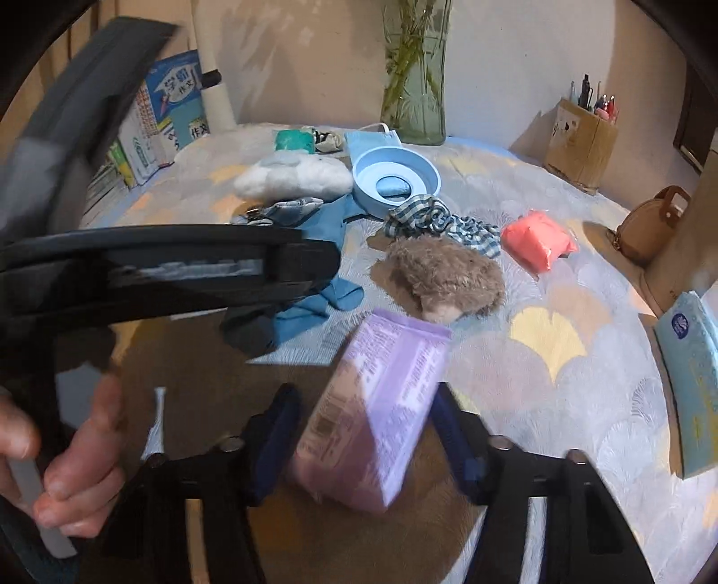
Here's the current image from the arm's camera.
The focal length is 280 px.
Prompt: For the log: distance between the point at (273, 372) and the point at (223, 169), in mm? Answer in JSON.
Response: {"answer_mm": 277}

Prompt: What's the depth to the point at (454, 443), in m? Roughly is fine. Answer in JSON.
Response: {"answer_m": 0.08}

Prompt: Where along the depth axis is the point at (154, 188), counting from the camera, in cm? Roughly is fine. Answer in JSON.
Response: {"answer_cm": 26}

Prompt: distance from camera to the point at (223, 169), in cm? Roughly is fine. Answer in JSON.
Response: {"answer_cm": 27}

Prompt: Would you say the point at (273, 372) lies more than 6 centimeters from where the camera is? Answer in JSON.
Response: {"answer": true}

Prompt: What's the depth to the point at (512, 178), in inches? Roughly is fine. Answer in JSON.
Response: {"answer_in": 10}

